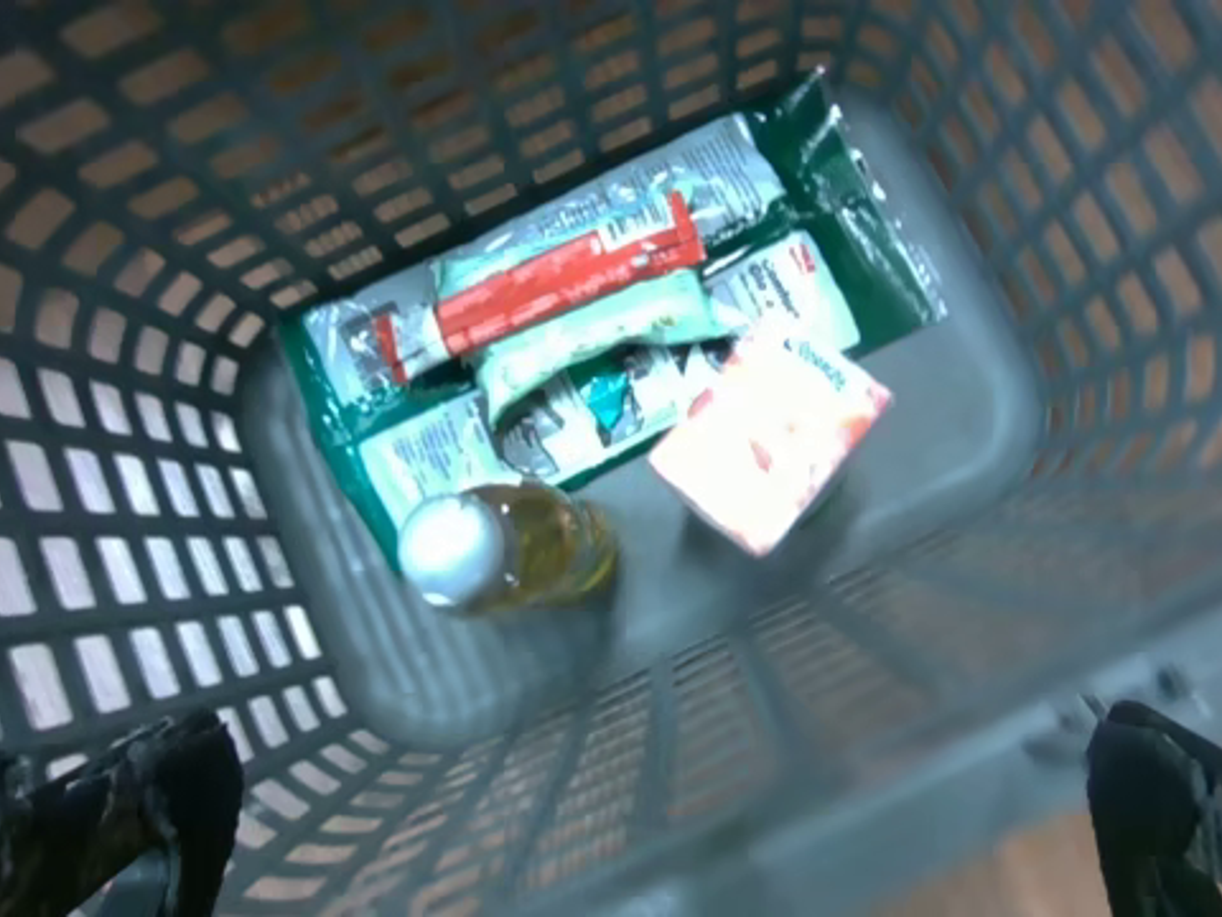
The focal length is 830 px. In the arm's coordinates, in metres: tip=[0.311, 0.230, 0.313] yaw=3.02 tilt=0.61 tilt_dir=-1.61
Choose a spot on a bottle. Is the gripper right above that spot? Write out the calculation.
Bottle: at (505, 548)
Spot straight below the gripper: (698, 631)
Gap right in the picture ~ -0.053 m
Gap up in the picture ~ 0.030 m
Picture right, in the arm's axes = (cos(yaw), sin(yaw)) = (cos(3.02), sin(3.02)) = (-0.993, 0.121)
Picture up, in the arm's axes = (-sin(yaw), cos(yaw)) = (-0.121, -0.993)
Move = gap right * picture right + gap up * picture up = -0.053 * (-0.993, 0.121) + 0.030 * (-0.121, -0.993) = (0.049, -0.036) m
Target = tip + move = (0.311, 0.230) + (0.049, -0.036) = (0.360, 0.194) m
Distance to move = sqrt(0.049**2 + (-0.036)**2) = 0.061 m
Lined up (within 0.02 m)? 0.061 >= 0.02, so no
